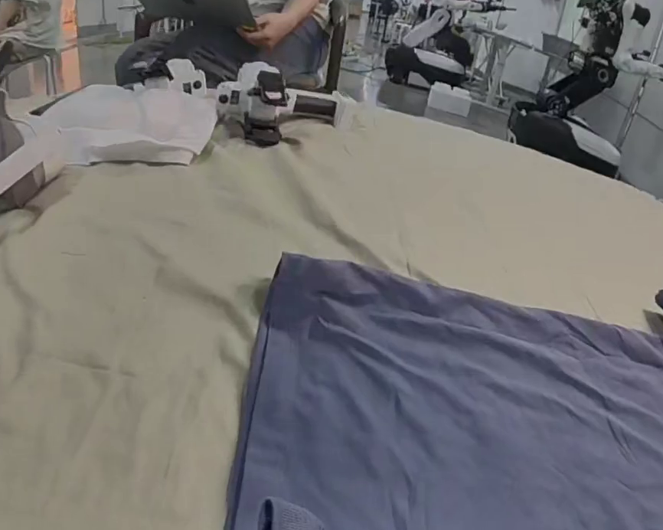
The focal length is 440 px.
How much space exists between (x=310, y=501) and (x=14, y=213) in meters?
0.422

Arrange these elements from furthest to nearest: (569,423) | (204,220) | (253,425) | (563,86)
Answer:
(563,86)
(204,220)
(569,423)
(253,425)

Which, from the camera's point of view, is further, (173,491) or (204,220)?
(204,220)

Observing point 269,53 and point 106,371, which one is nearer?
point 106,371

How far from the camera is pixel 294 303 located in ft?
1.006

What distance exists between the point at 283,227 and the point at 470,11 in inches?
159.63

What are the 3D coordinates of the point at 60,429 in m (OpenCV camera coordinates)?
(-0.154, 0.087, 0.200)

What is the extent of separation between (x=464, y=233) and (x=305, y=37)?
3.068 feet

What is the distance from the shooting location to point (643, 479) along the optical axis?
0.787 feet

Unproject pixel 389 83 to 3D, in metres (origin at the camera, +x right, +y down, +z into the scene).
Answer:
(0.531, -1.635, 3.736)

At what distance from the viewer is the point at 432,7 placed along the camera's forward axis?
3524 mm

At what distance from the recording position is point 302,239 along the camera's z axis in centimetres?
39.5

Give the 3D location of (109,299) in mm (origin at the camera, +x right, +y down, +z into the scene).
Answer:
(-164, 20, 294)

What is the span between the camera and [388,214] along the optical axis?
46.9 cm

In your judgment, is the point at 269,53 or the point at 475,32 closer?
the point at 269,53

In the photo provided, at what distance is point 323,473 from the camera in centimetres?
20.9

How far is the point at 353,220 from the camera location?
17.51 inches

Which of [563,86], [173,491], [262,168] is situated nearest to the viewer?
[173,491]

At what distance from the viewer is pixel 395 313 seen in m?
0.325

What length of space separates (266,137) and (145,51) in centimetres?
66.4

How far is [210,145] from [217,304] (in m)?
0.332

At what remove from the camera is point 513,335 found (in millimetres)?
337

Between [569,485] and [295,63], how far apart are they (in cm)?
118.1
